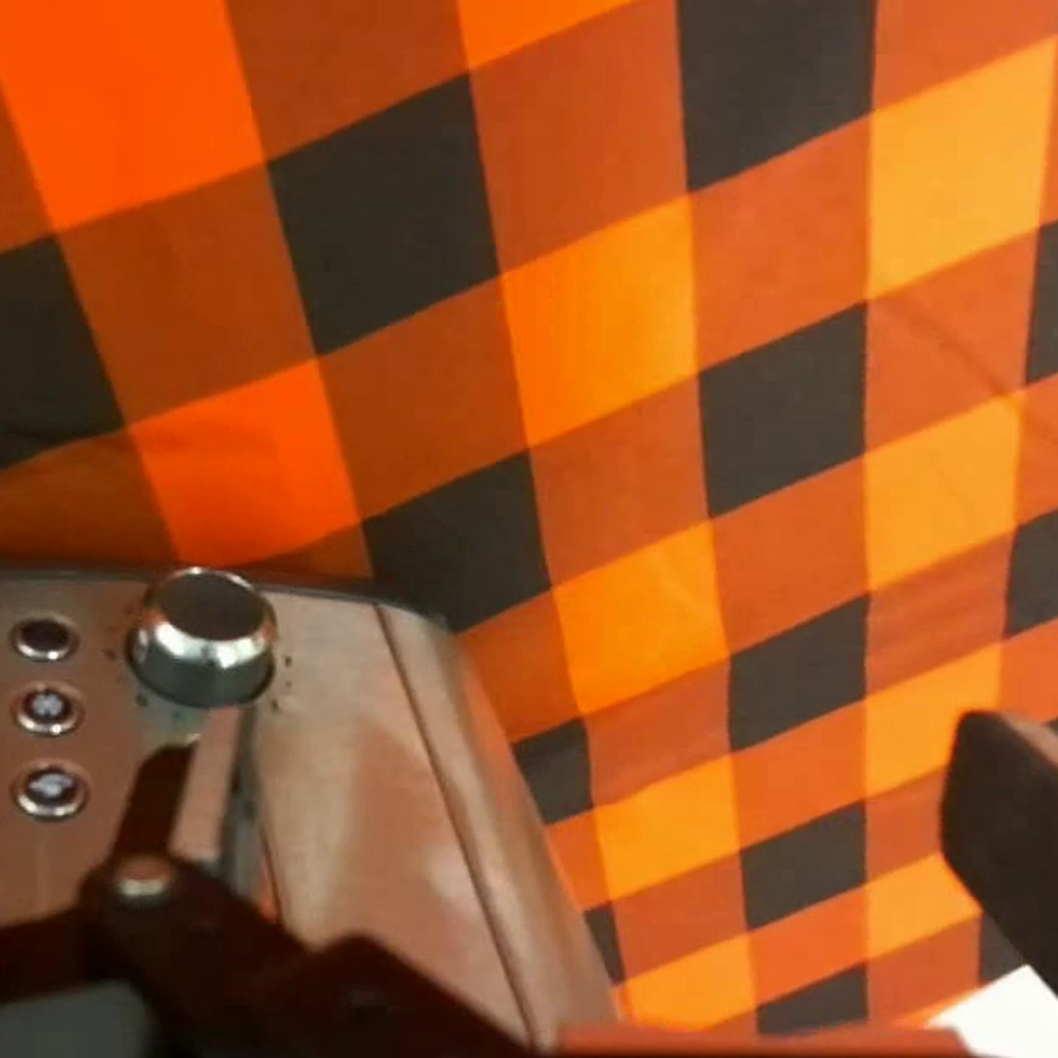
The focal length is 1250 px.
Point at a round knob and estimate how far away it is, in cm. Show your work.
Pixel: (204, 637)
Opposite edges: (130, 636), (276, 644)
Apparent span = √((276 − 130)² + (644 − 636)²) = 146 px
True span ≈ 2.6 cm
Depth = focal length × true span ÷ apparent span = 1250 × 2.6 ÷ 146 = 22.3 cm
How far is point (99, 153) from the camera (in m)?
0.212
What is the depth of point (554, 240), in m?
0.240
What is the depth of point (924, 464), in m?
0.291
